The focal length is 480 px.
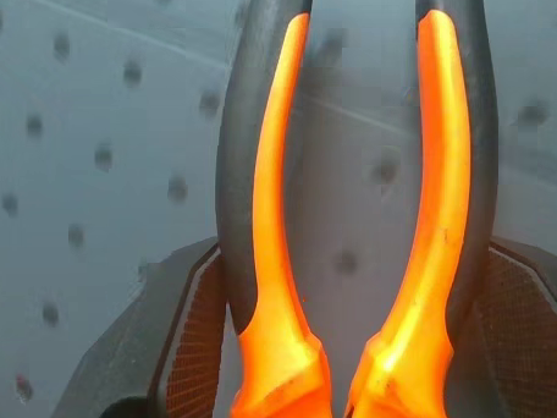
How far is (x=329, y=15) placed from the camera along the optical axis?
11.4 cm

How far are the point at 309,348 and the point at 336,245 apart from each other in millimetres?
38

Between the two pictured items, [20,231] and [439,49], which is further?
[20,231]

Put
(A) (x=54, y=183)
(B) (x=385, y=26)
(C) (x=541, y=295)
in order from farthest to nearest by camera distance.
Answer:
(A) (x=54, y=183) → (B) (x=385, y=26) → (C) (x=541, y=295)

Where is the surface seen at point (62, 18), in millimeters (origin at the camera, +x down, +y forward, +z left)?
(-54, 136, 61)

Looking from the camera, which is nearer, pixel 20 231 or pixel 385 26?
pixel 385 26

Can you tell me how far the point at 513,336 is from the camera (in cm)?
8.1

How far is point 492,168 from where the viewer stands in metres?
0.081

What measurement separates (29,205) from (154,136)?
1.80 inches

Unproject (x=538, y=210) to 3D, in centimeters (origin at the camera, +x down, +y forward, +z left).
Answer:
(0.0, 10.4, -5.8)

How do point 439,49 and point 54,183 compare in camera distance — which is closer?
point 439,49

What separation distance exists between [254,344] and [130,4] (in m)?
0.098

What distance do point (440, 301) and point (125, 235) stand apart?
0.086 m

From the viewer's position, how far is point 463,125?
8.0 centimetres

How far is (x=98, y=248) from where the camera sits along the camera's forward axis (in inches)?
5.29

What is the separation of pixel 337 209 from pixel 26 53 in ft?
0.333

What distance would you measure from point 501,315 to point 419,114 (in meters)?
0.048

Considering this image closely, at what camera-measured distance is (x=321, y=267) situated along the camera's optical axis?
0.117 metres

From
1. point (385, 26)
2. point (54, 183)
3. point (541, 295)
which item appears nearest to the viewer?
point (541, 295)

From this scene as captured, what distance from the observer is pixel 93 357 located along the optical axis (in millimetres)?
65

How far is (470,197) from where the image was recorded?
0.262 ft

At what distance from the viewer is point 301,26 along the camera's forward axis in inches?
3.37

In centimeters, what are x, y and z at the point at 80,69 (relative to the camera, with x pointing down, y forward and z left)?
(-3.9, 13.5, 5.5)
